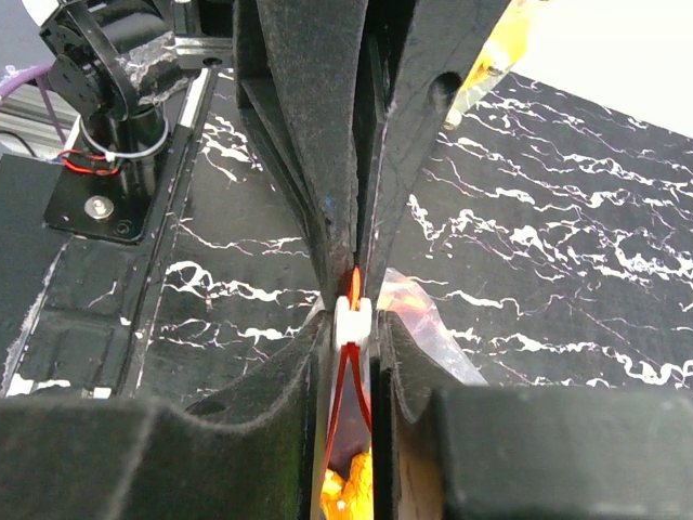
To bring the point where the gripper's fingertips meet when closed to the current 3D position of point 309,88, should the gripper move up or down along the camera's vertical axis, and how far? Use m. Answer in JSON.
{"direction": "up", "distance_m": 0.054}

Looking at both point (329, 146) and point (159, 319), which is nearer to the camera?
point (329, 146)

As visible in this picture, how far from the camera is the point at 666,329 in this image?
52.2 cm

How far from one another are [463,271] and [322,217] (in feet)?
1.211

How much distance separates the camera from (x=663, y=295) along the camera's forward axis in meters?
0.543

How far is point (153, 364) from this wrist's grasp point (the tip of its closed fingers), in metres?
0.255

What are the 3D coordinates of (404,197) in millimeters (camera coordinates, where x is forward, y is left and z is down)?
(125, -16, -17)

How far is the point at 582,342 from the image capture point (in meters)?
0.476

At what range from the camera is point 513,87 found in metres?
0.609

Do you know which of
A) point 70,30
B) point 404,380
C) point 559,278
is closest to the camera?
point 404,380

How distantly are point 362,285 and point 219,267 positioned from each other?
0.284 metres

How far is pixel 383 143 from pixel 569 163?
55.8cm

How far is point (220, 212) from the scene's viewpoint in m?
0.415

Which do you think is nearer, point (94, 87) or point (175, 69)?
point (94, 87)

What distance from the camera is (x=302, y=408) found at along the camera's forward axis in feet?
0.258

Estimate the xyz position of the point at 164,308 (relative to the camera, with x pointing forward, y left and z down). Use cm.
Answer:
(37.0, 13.9, 3.7)

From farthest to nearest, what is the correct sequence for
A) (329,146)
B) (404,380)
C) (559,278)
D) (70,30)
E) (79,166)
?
1. (559,278)
2. (79,166)
3. (70,30)
4. (329,146)
5. (404,380)

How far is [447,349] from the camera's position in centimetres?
42.5

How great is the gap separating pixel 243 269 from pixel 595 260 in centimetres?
39.9

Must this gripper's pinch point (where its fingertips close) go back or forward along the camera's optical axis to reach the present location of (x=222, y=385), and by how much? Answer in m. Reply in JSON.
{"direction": "forward", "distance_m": 0.210}

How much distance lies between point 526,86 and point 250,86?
0.587 meters

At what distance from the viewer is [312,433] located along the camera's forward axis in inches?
3.53

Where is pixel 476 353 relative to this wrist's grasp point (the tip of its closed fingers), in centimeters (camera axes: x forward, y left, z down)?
(28.5, -12.1, 7.0)

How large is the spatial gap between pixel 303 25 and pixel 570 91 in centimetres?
68.1

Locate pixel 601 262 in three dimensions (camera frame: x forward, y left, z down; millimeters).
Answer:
(532, -301, 3)

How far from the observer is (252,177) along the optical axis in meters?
0.439

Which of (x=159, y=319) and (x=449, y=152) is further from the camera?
(x=449, y=152)
